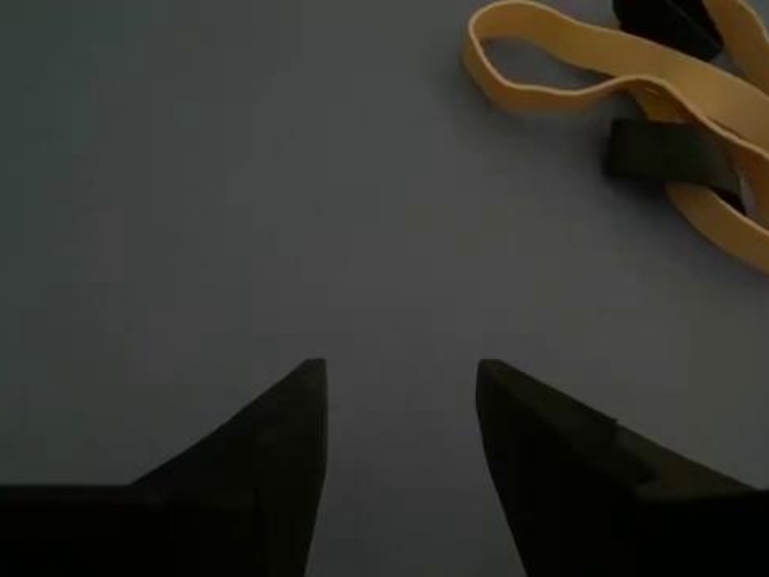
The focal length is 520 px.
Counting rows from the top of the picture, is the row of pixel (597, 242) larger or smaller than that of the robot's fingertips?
smaller

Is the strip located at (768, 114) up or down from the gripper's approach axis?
up

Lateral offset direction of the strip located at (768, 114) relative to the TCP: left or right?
right

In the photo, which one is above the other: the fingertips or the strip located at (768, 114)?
the strip located at (768, 114)

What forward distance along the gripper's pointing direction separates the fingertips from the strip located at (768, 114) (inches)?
4.4

